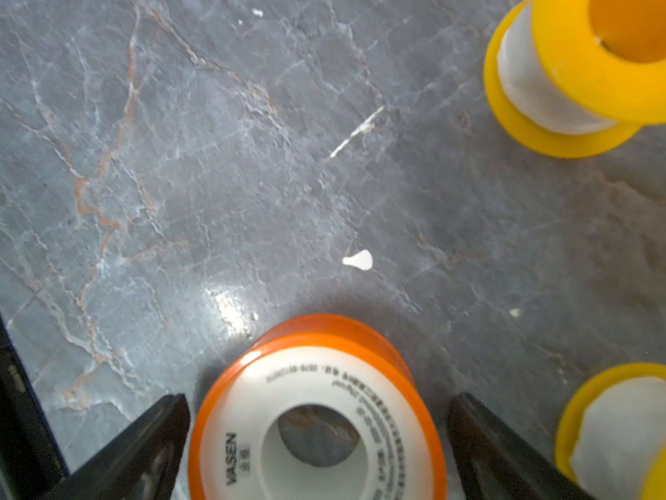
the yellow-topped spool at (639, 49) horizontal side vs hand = Right.
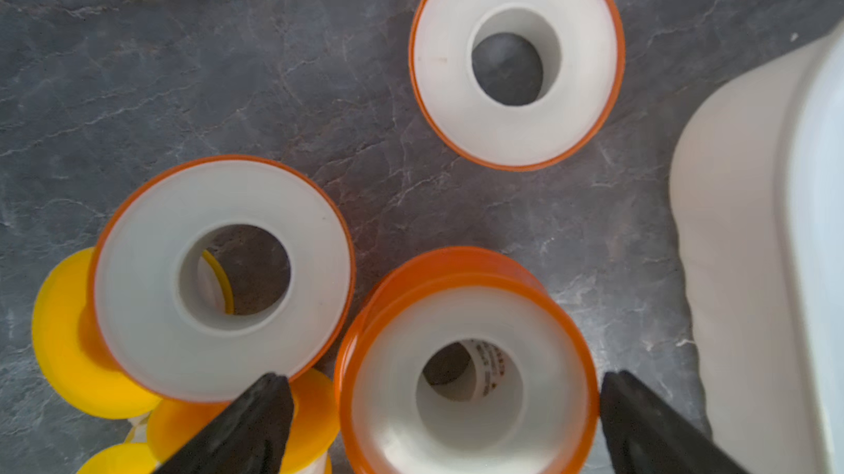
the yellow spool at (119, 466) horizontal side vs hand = Left.
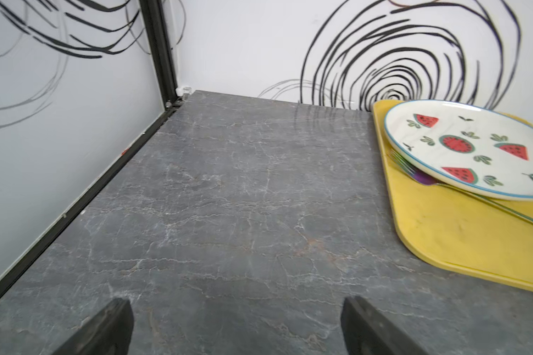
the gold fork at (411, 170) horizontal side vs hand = Right.
